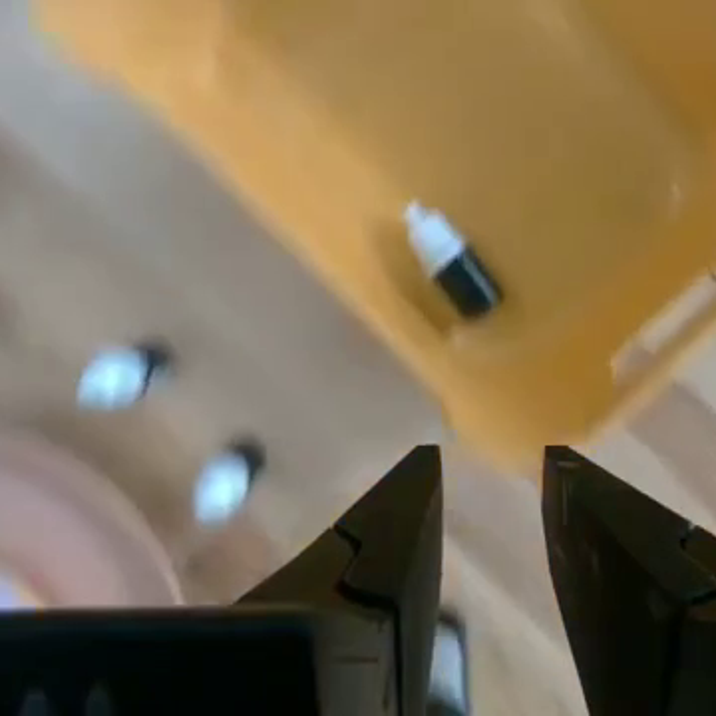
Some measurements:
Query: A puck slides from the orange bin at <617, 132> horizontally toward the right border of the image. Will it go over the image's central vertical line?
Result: no
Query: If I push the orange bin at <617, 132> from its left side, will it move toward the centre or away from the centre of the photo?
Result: away from the centre
